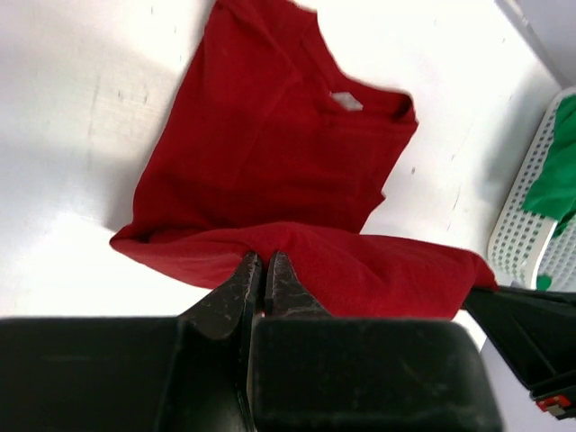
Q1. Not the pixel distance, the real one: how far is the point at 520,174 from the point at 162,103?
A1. Around 52.8cm

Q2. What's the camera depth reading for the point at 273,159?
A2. Around 31.8cm

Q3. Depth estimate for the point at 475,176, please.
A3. Around 49.8cm

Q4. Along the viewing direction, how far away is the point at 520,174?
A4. Around 53.3cm

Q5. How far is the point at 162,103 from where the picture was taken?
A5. Around 26.5cm

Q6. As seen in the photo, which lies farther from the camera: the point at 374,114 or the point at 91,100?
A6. The point at 374,114

